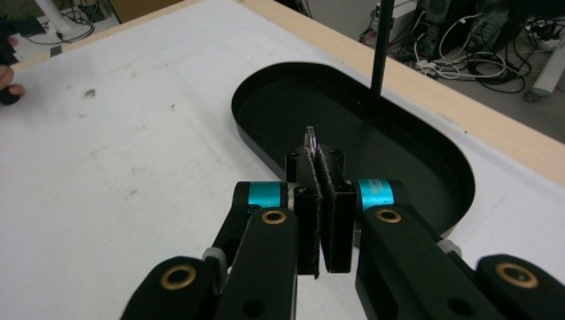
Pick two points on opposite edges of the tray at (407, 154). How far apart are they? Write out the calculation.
True size ≈ 28.6 cm
Opposite edges: (232, 97), (473, 179)
Size in pixels = √((473 - 232)² + (179 - 97)²) = 255 px
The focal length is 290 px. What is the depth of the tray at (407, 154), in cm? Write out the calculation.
Distance = focal length × true size / size in pixels = 290 × 28.6 / 255 = 32.5 cm
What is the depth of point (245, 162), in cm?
34.2
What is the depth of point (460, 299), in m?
0.05
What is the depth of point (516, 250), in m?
0.25
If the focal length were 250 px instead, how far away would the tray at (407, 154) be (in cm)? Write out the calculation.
Distance = focal length × true size / size in pixels = 250 × 28.6 / 255 = 28.0 cm
